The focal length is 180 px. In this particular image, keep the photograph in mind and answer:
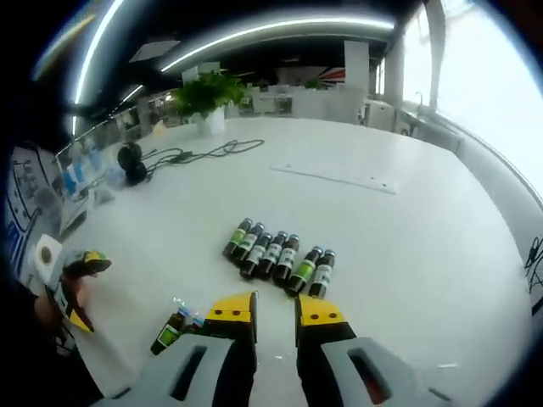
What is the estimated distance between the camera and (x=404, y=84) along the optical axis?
2061mm

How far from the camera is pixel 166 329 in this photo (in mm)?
128

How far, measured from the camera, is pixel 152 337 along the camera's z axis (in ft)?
0.429

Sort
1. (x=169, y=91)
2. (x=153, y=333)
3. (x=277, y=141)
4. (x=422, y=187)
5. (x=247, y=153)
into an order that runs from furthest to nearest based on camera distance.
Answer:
(x=169, y=91)
(x=277, y=141)
(x=247, y=153)
(x=422, y=187)
(x=153, y=333)

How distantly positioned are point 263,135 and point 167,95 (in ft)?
18.193

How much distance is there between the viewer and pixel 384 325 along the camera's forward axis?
0.141 meters

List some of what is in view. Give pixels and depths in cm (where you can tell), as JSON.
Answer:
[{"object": "green label", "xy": [170, 332], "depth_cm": 12.7}, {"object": "white pot", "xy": [213, 123], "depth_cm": 72.9}, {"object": "black cable", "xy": [199, 153]}]

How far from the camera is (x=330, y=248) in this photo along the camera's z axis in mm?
236

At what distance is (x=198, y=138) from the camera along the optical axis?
753 mm

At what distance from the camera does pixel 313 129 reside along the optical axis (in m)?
0.704

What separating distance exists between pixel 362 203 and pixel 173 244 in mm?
334

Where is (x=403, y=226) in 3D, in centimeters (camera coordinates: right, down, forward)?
(20.5, 3.1, 25.1)

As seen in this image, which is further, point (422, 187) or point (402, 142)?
point (402, 142)

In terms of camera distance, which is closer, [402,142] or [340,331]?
[340,331]

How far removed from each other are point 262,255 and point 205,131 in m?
0.755

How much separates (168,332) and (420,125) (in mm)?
2000

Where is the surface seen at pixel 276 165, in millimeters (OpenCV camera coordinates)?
(-13, -106, 439)

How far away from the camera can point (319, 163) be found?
437 millimetres
